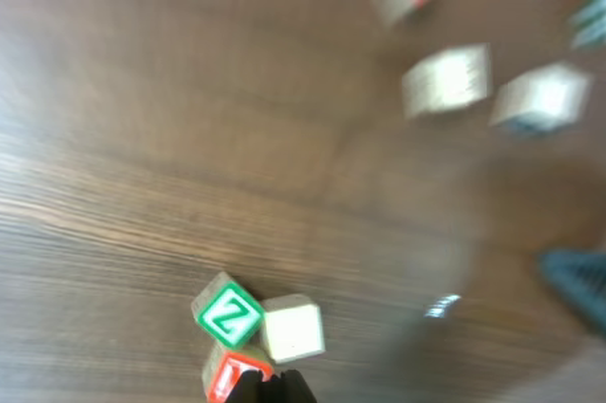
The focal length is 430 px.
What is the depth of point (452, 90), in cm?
25.9
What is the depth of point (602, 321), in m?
0.287
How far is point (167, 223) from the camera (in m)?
0.255
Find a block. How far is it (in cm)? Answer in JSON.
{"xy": [226, 306], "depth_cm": 23.8}
